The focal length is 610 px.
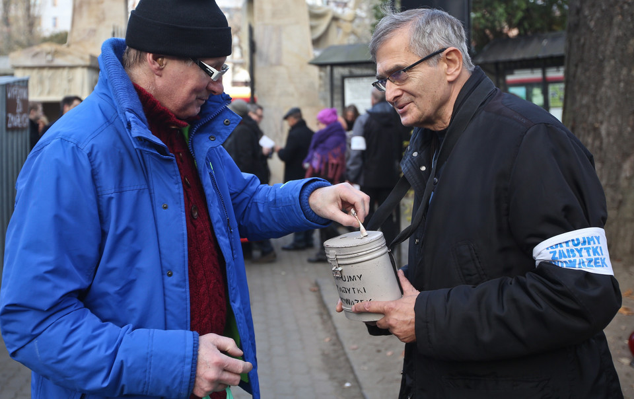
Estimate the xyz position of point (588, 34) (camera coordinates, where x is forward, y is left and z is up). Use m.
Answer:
(5.23, -2.33, 1.42)

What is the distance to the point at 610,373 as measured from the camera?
190cm

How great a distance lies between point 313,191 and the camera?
8.01ft

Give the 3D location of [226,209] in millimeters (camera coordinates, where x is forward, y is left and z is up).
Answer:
(2225, 330, -37)

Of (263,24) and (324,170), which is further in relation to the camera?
(263,24)

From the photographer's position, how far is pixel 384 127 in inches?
303

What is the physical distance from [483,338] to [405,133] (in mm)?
6188

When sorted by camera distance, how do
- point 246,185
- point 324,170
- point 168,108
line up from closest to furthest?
point 168,108
point 246,185
point 324,170

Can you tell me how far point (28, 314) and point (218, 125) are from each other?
89cm

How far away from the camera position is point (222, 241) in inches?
79.7

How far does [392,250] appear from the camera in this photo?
6.95 ft

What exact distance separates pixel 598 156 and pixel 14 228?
15.9ft

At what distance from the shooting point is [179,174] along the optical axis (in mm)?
1908

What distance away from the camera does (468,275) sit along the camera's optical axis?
1.85m

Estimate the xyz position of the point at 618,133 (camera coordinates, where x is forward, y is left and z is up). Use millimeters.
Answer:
(5098, -2527, 551)

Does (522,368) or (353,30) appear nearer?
(522,368)

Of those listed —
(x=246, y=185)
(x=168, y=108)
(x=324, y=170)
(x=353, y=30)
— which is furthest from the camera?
(x=353, y=30)

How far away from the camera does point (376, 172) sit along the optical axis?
306 inches

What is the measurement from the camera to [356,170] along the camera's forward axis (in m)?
7.95

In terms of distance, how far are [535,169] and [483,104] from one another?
1.05 ft

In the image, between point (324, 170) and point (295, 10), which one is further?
point (295, 10)

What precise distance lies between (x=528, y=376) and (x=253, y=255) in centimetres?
768

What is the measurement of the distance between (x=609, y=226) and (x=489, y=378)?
398 cm
